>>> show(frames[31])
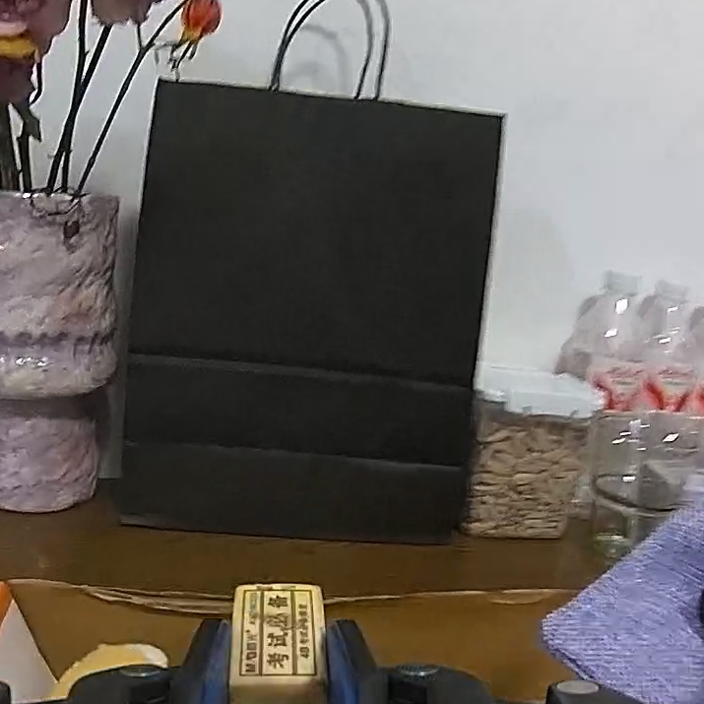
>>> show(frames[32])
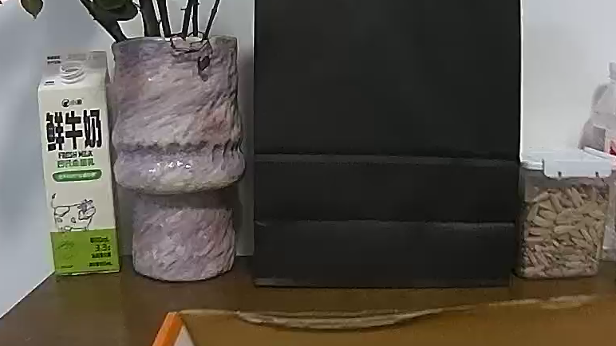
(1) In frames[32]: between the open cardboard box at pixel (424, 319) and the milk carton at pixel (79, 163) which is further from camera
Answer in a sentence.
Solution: The milk carton is the farther one.
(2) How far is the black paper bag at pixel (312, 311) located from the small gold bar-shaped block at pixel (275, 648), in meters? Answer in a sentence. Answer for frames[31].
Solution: I get 0.405 meters.
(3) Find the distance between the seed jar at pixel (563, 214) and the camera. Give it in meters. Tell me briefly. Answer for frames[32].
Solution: 0.555 meters.
